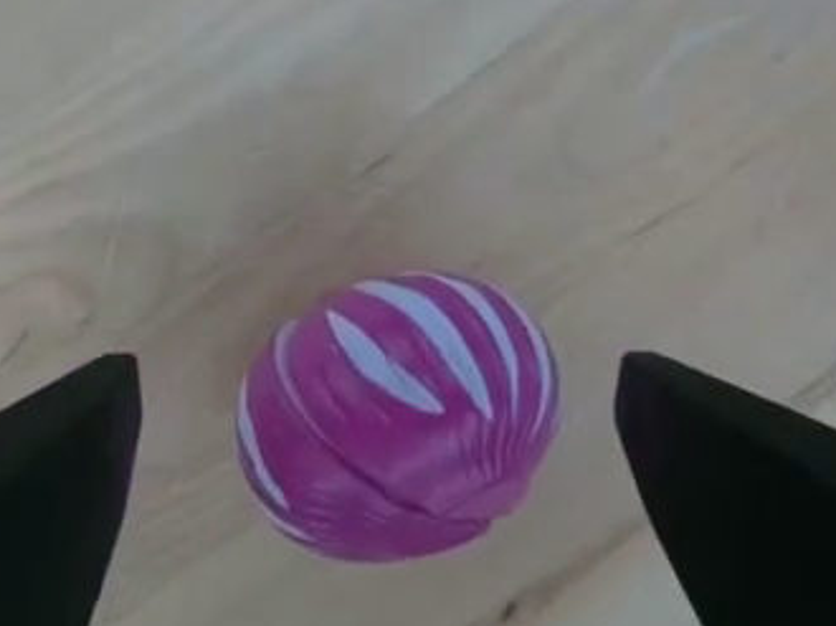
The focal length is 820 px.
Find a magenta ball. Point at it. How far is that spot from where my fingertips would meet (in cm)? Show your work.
Where the fingertips would meet: pixel (386, 396), depth ≈ 11.0 cm
Magenta ball: pixel (396, 401), depth ≈ 11.9 cm
Forward = object depth - fingertip depth = 11.9 - 11.0 = 0.9 cm
Right of the fingertips ≈ 0.2 cm
Down from the fingertips ≈ 0.3 cm
Total distance = √(forward² + right² + down²) = √(0.9² + 0.2² + 0.3²) = 1.0 cm
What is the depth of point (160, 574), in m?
0.168
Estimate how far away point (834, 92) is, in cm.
16.3
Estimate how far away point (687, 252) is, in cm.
16.5
